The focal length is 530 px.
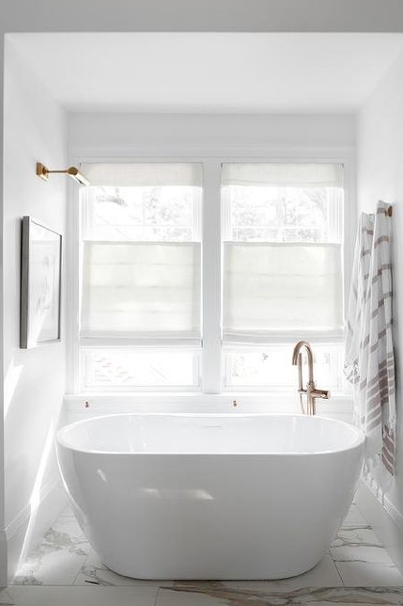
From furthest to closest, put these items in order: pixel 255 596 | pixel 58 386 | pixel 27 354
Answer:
pixel 58 386, pixel 27 354, pixel 255 596

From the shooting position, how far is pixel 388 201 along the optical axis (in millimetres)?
2711

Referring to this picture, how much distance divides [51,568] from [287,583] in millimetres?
1104

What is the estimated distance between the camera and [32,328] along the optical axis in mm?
2624

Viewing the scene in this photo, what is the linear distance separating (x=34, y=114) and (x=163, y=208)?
3.22 ft

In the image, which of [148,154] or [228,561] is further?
[148,154]

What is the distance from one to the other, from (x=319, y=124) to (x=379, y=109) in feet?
1.81

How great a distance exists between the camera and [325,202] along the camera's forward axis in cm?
344

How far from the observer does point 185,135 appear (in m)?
3.34

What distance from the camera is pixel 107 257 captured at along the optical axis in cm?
337

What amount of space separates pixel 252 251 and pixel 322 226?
50 cm

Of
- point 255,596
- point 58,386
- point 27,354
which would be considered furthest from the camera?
point 58,386

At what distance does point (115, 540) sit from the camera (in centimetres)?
234

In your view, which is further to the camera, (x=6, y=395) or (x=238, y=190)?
(x=238, y=190)

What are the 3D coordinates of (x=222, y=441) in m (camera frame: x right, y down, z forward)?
(0.12, 0.81, 3.08)

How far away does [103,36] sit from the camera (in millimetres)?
2427

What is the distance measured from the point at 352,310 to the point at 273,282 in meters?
0.57

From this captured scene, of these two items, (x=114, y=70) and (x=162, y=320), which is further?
(x=162, y=320)

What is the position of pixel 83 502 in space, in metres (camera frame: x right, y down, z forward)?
(-0.52, 0.88, 2.32)

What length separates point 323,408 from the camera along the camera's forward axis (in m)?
3.29

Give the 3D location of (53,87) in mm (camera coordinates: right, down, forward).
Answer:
(-832, -1208, 2988)

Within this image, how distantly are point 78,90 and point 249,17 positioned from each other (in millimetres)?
1116

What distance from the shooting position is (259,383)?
3.44 metres
